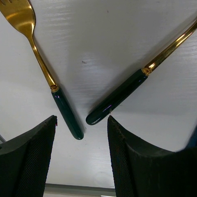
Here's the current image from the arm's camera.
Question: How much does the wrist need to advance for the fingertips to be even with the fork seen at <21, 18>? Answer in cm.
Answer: 3.7

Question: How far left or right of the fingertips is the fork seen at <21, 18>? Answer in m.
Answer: 0.042 to the left

